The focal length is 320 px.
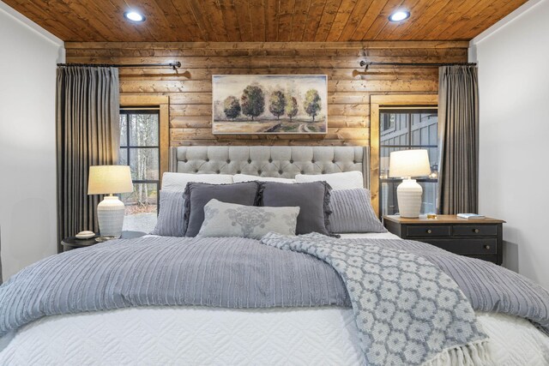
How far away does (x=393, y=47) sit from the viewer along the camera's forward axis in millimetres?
3492

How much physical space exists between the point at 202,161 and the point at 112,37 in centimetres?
159

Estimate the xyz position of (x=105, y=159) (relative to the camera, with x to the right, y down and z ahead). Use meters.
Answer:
(-1.78, -0.24, 3.37)

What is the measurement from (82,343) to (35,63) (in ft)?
10.3

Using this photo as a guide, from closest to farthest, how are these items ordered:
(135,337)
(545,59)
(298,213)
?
(135,337)
(298,213)
(545,59)

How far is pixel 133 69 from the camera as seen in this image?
3477 millimetres

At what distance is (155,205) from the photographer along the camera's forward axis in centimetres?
363

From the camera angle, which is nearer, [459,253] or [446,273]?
[446,273]

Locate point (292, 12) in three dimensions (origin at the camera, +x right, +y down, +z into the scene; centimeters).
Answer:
(16, -152, 286)

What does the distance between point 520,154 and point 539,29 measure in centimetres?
105

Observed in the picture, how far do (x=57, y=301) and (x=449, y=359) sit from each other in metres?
1.37

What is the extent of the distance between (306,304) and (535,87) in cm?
289

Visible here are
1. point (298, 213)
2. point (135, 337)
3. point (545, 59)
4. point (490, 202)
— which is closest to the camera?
point (135, 337)

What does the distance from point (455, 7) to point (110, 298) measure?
3.33m

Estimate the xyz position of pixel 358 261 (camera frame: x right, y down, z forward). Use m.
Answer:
(0.33, 0.31, 1.28)

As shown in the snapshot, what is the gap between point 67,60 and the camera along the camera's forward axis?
137 inches

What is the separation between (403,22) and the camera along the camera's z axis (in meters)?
3.06

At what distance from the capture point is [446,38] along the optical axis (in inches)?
135

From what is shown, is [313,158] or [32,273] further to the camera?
[313,158]

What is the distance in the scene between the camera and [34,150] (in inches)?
122

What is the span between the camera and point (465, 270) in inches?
50.7

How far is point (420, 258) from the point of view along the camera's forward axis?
1303mm

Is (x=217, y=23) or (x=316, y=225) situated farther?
(x=217, y=23)
